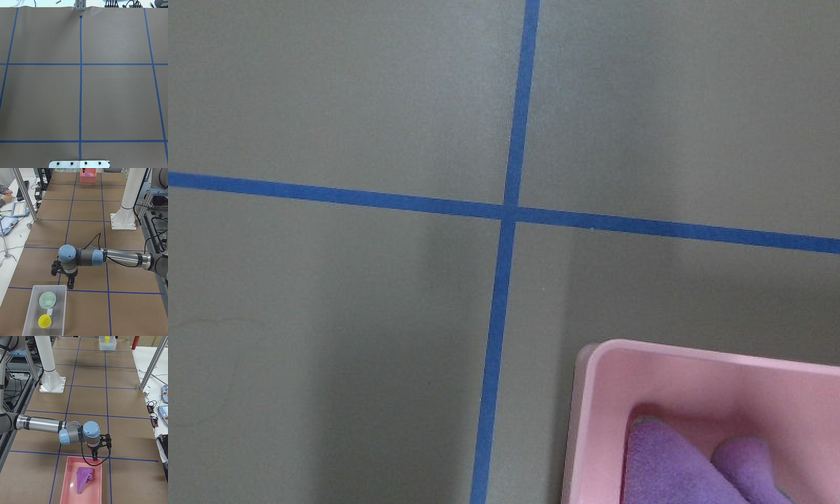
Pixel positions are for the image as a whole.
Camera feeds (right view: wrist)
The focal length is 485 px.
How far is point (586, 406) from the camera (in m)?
0.218
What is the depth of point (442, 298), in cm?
32.5
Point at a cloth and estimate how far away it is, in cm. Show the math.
Position in the image: (693, 461)
Endpoints: (627, 461), (770, 461)
Apparent span = 770 − 627 = 143 px
Real span ≈ 8.6 cm
Distance = focal length × real span / apparent span = 485 × 8.6 / 143 = 29.2 cm
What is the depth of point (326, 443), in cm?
31.6
